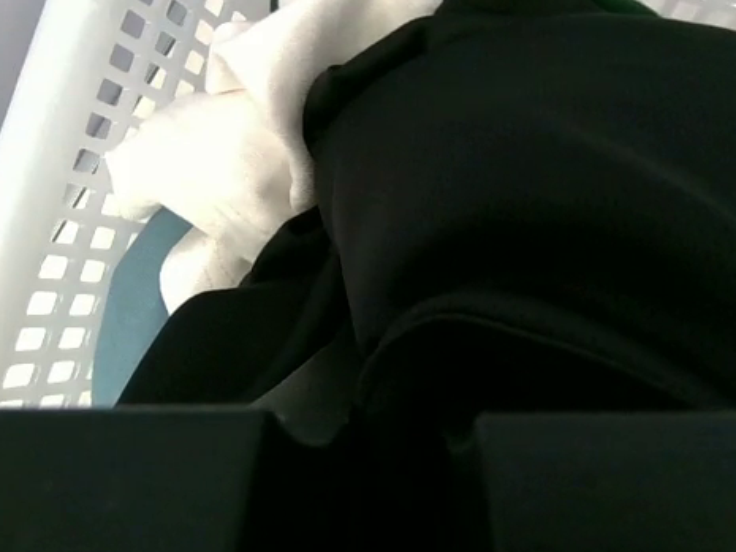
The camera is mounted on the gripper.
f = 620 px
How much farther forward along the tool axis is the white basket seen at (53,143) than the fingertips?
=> approx. 1.6 inches
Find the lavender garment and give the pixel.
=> not in view
